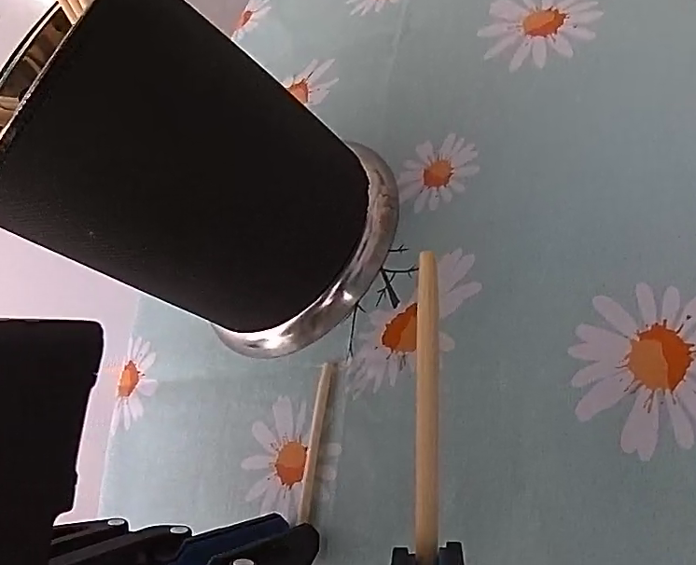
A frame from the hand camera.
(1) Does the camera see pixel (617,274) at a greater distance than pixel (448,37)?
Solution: No.
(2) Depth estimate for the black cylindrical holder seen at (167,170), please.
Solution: About 18.2 cm.
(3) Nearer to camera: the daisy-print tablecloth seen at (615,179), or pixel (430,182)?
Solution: The daisy-print tablecloth seen at (615,179).
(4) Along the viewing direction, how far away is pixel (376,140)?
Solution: About 28.9 cm.
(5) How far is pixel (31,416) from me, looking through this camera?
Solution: About 9.7 cm.
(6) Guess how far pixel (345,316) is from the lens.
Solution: About 25.2 cm.
